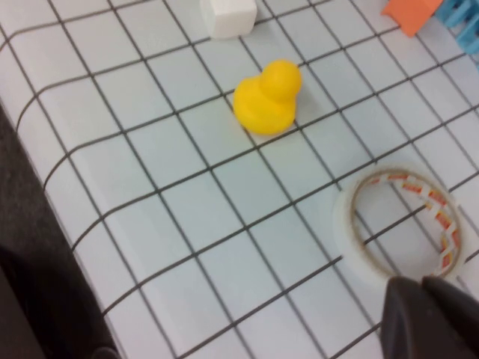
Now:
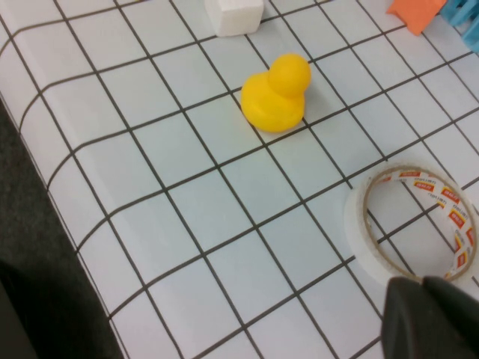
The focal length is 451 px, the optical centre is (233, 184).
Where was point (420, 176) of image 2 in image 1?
[408, 179]
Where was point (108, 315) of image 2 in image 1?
[103, 311]
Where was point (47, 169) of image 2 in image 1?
[43, 169]
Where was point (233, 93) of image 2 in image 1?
[226, 96]
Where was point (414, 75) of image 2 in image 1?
[406, 77]
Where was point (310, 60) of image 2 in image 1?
[303, 62]
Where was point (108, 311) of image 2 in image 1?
[104, 307]
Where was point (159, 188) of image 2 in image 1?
[152, 189]
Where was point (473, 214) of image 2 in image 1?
[459, 216]
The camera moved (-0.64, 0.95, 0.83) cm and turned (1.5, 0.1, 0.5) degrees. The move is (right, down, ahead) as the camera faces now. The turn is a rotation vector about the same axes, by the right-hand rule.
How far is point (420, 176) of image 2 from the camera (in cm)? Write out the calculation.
Match in image 1: (408, 179)
Lens distortion: small
With the camera's turn undone = (408, 179) rotated by (-1.5, -0.1, -0.5) degrees = (407, 189)
Disparity in x = 407 − 420 = -13 px
Pixels from centre = 407 − 233 = 174 px
Depth = (focal length × move right − pixels from centre × move ahead) / disparity = (451 × (-0.64) − 174 × 0.83) / (-13) = (-288.64 − 144.42) / (-13) = -433.06 / (-13) = 33.3 cm
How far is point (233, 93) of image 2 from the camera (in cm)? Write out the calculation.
Match in image 1: (226, 96)
Lens distortion: small
With the camera's turn undone = (226, 96) rotated by (-1.5, -0.1, -0.5) degrees = (225, 108)
Disparity in y = 108 − 93 = 15 px
Pixels from centre = 108 − 184 = -76 px
Depth = (focal length × move down − pixels from centre × move ahead) / disparity = (451 × 0.95 − (-76) × 0.83) / 15 = (428.45 − (-63.08)) / 15 = 491.53 / 15 = 32.8 cm
